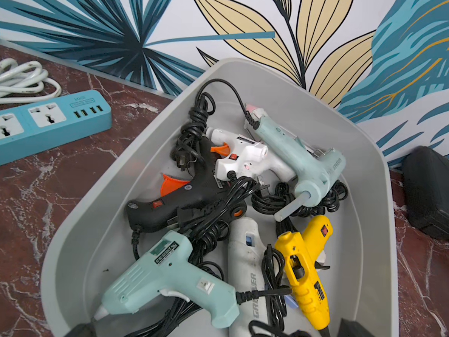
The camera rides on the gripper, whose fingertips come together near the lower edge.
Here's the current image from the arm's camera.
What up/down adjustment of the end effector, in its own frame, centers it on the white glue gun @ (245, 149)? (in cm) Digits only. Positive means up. -2.9
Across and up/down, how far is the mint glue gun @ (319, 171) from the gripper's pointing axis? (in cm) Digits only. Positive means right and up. (15.1, -6.0)
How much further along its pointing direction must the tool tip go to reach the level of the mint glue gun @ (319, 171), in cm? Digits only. 28.1
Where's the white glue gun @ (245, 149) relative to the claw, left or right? right
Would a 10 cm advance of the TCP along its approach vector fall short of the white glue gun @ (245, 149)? yes
